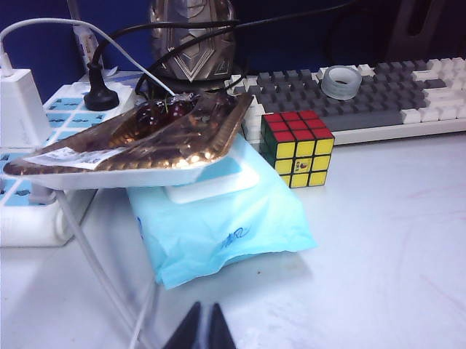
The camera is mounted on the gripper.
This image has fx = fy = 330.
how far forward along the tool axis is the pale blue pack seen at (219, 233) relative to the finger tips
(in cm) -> 12.1
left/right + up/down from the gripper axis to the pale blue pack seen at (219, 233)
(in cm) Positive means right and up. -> [-0.6, -7.0]
